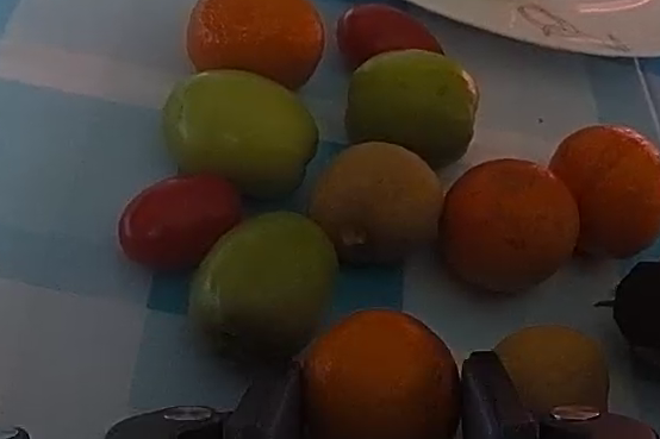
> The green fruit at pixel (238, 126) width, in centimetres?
2.4 cm
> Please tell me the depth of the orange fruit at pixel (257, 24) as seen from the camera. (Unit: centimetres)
21.1 cm
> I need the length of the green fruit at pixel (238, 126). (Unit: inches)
1.4 in
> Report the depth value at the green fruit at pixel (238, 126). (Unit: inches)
7.6 in
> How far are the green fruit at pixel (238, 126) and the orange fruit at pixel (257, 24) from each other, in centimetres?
3.1 cm
